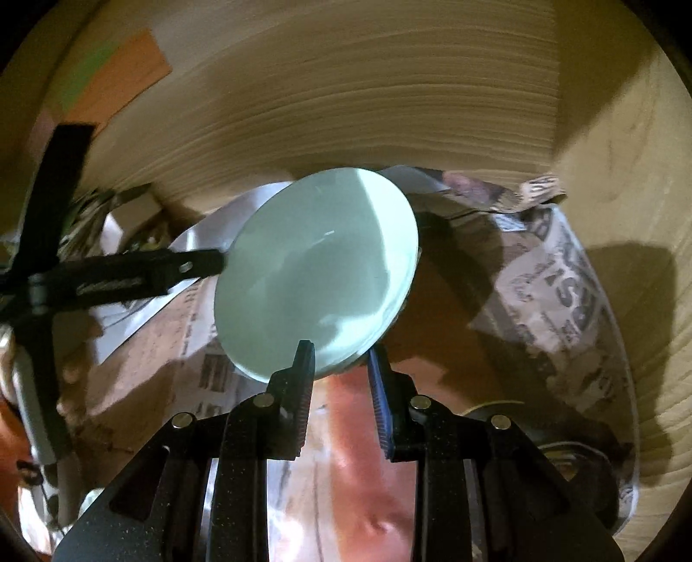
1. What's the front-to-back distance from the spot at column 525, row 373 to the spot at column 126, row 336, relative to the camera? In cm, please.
13.1
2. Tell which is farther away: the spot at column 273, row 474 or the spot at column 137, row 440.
spot at column 137, row 440
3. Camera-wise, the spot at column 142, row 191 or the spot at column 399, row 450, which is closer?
spot at column 399, row 450
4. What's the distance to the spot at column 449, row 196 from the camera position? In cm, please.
24.9
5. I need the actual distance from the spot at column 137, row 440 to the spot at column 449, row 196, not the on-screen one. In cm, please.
41.8
